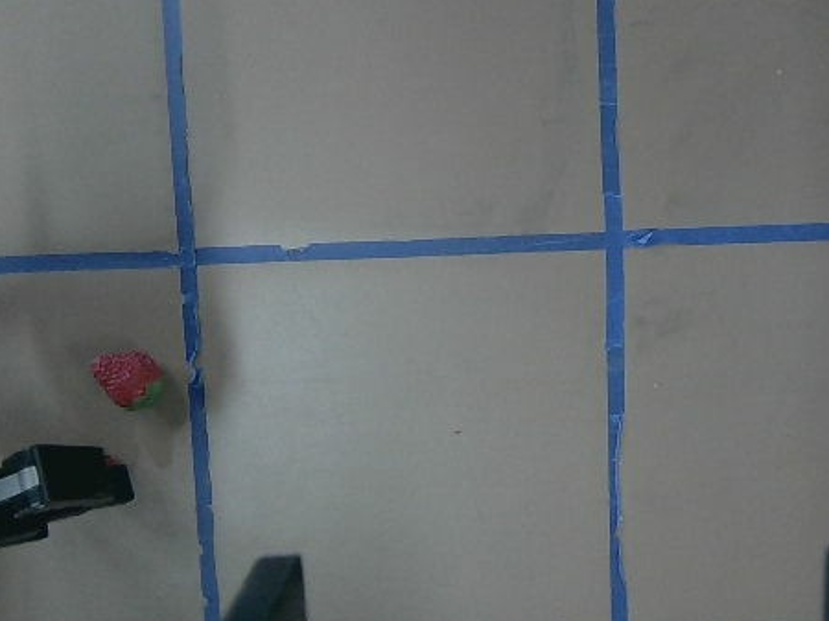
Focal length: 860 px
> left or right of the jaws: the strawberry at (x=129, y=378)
Hmm, left.
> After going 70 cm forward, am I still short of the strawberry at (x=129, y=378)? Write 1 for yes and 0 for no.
0
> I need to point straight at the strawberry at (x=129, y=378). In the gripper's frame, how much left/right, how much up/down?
It's 21.5 cm left and 3.7 cm down.
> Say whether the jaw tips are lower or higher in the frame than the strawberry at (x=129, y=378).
The jaw tips are lower in the frame.
